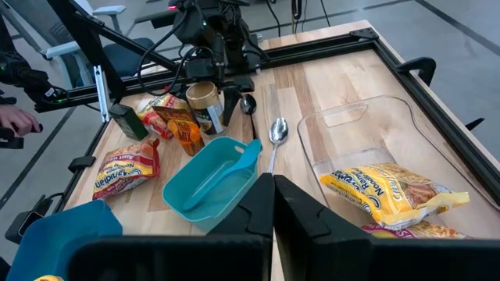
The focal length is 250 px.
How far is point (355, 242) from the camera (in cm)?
4.0
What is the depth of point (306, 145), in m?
0.49
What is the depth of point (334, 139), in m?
0.49
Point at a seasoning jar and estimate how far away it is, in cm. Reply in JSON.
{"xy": [201, 94], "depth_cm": 50.8}
